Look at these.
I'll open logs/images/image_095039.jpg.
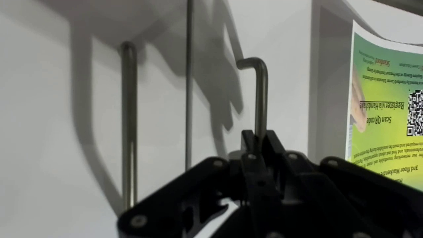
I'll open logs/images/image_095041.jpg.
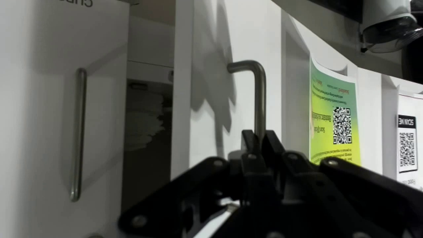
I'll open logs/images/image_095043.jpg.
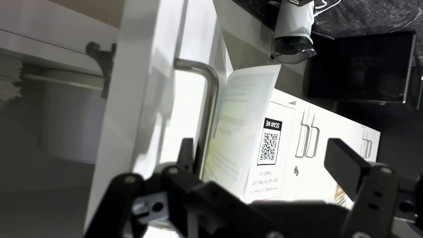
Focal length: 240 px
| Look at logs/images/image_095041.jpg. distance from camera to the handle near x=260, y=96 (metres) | 0.162 |
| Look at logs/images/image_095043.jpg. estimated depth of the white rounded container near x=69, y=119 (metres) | 0.374 |
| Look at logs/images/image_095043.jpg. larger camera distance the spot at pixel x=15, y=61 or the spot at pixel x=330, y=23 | spot at pixel x=330, y=23 |
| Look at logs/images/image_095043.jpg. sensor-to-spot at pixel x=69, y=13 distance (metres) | 0.291 |
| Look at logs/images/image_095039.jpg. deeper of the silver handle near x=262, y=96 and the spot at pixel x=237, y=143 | spot at pixel x=237, y=143 |
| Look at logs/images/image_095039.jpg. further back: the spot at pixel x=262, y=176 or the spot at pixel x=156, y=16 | spot at pixel x=156, y=16 |
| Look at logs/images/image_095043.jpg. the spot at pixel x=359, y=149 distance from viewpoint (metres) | 1.327 |
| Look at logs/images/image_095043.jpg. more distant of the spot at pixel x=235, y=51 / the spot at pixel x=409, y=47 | spot at pixel x=409, y=47 |
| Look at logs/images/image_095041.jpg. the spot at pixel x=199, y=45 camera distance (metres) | 0.172 |
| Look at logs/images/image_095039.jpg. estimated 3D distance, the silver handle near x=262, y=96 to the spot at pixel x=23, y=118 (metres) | 0.135 |
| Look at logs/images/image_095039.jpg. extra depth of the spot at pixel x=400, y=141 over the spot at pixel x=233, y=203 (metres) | 0.089 |
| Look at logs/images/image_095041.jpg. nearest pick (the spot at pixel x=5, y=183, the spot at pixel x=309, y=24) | spot at pixel x=5, y=183 |
